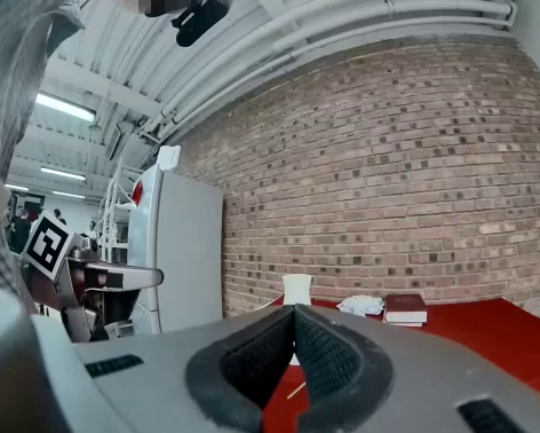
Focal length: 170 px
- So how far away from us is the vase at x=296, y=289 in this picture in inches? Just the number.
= 16
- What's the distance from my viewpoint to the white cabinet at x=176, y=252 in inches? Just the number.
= 40
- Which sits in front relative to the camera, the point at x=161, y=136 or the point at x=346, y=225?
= point at x=346, y=225
